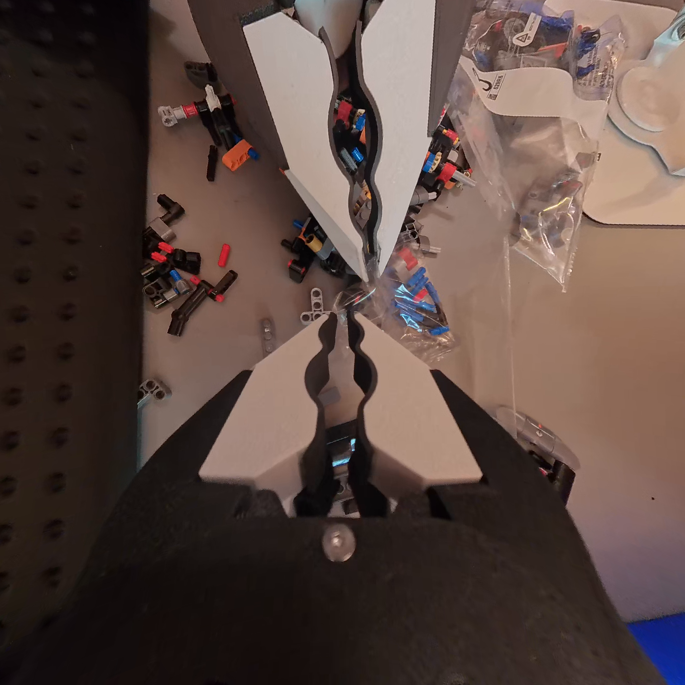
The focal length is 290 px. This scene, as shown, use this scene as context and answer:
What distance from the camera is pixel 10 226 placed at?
0.159m

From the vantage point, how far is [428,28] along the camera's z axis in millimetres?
96

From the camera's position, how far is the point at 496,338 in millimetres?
214

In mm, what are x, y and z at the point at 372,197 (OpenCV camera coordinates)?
(14, -67, 133)

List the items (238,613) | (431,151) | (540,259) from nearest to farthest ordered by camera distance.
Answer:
(238,613), (540,259), (431,151)

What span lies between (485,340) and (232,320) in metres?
0.180

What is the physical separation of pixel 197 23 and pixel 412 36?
0.227 feet

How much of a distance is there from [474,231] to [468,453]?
0.206 metres

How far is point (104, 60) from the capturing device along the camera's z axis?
0.595ft

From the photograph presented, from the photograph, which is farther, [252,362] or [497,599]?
[252,362]

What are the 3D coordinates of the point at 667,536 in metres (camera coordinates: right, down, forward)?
(0.235, 0.140, 0.209)

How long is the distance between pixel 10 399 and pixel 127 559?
0.164 m

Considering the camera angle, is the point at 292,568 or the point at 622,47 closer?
the point at 292,568

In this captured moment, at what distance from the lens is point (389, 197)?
4.93 inches

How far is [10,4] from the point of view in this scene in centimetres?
17.7

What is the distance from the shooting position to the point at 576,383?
0.217 m

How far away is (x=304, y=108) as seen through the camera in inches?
4.12

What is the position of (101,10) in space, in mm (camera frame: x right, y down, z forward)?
(-155, -214, 186)

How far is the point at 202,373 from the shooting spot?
183 millimetres

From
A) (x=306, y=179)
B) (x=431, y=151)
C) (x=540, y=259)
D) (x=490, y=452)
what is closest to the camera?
(x=490, y=452)

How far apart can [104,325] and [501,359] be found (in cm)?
25.5

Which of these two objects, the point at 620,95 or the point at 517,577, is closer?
the point at 517,577

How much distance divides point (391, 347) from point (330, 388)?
0.095m
